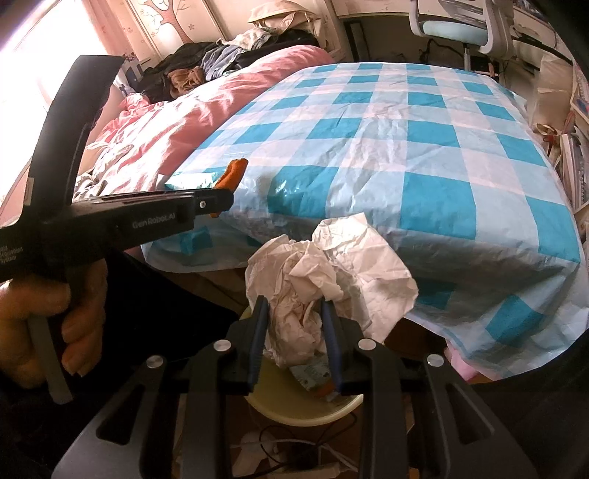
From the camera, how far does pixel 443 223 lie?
126mm

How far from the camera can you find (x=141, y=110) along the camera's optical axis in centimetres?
83.0

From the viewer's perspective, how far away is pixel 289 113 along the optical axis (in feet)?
0.968

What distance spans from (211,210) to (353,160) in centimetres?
12.5

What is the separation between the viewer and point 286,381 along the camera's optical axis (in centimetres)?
39.0

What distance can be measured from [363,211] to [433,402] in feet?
0.428

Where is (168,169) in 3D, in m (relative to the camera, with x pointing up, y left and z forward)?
(0.121, 0.197, 0.298)

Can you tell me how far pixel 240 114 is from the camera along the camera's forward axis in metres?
0.354

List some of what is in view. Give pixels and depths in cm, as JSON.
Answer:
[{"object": "crumpled white paper wad", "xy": [324, 272], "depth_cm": 11.4}, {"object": "bin", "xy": [305, 409], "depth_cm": 28.7}, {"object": "peel", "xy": [232, 173], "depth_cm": 18.4}]

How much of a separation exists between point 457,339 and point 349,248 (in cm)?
19.7

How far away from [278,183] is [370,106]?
181 millimetres

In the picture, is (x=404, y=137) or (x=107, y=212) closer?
(x=107, y=212)

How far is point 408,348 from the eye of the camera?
422 millimetres

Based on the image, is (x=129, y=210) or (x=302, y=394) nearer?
(x=129, y=210)

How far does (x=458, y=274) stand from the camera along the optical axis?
0.138 metres

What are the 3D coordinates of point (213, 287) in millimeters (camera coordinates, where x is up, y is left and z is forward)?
(-75, 151, 400)

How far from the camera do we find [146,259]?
0.254 metres

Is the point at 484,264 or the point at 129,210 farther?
the point at 484,264
